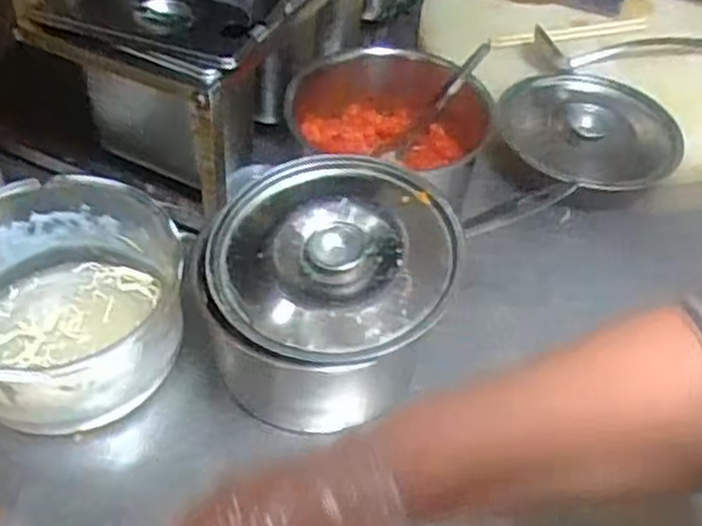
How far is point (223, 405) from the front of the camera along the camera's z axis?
1.864 feet

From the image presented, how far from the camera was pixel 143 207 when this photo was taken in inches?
23.41

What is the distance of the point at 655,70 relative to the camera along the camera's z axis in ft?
2.78

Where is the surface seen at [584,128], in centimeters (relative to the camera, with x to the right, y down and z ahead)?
(22.7, -13.1, 76.9)

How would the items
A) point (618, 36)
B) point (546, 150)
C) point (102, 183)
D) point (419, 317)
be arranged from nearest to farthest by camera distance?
point (419, 317)
point (102, 183)
point (546, 150)
point (618, 36)

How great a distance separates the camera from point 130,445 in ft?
1.84

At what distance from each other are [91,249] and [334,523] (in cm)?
41.1

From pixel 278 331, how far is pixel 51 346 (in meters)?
0.20

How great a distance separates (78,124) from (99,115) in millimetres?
21

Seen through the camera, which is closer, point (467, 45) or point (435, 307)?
point (435, 307)

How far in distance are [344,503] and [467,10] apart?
74.2 centimetres

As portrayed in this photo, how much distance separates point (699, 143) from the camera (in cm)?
75.9

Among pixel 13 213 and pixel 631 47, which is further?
pixel 631 47

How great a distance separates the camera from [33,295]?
626mm

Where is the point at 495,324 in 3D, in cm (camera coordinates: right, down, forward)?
(11.8, 5.0, 64.7)

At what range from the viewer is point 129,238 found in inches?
24.58

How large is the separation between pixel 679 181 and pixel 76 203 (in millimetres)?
550

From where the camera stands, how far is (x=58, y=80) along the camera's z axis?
655 millimetres

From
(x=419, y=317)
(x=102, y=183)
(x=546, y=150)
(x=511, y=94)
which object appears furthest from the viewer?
(x=511, y=94)

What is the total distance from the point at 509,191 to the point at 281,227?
9.90 inches

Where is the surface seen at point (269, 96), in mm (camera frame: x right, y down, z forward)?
(-76, -154, 730)

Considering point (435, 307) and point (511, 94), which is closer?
point (435, 307)

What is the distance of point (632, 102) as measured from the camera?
31.80 inches
